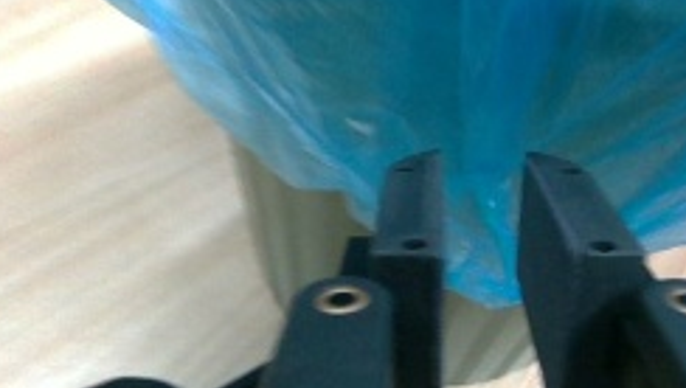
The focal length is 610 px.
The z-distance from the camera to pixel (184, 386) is 9.5 inches.
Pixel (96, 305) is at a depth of 10.3 inches.
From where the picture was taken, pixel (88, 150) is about 12.5 inches away.
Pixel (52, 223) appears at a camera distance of 11.3 inches.
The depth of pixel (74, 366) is 9.6 inches.
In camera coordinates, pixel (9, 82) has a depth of 13.5 inches.
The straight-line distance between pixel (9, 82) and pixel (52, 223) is 4.0 inches.
